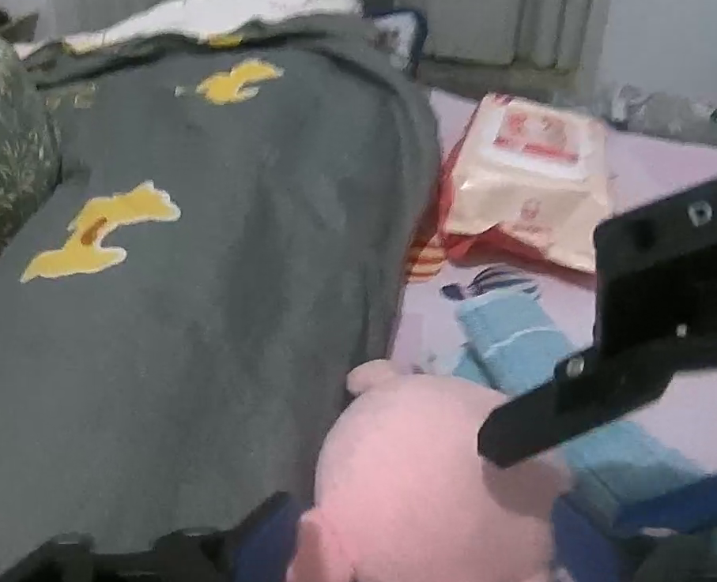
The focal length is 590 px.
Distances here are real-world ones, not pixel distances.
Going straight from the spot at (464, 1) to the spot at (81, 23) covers 174.4 centimeters.
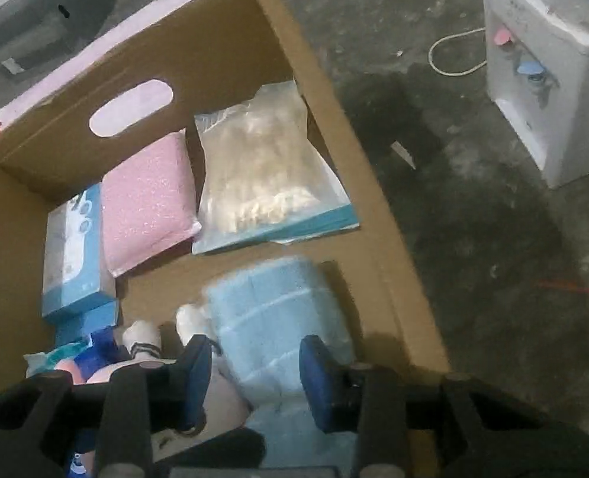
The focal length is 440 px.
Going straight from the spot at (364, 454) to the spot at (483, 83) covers 98.7 centimeters.
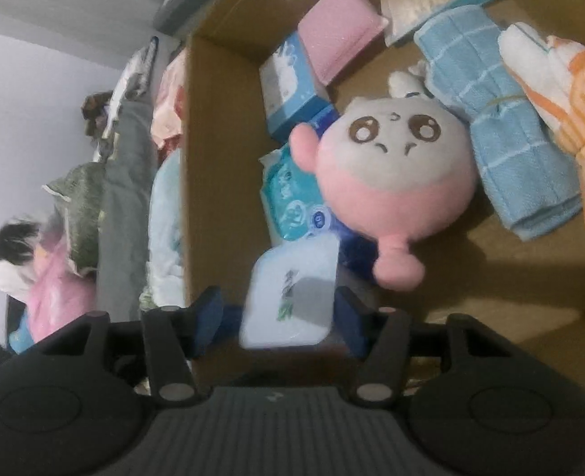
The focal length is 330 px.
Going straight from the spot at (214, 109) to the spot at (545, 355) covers 32.1 centimeters.
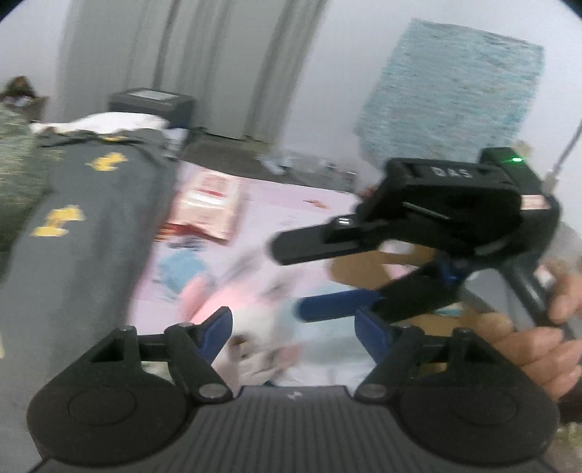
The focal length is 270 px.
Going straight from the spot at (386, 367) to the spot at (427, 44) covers 194.7 centimeters.
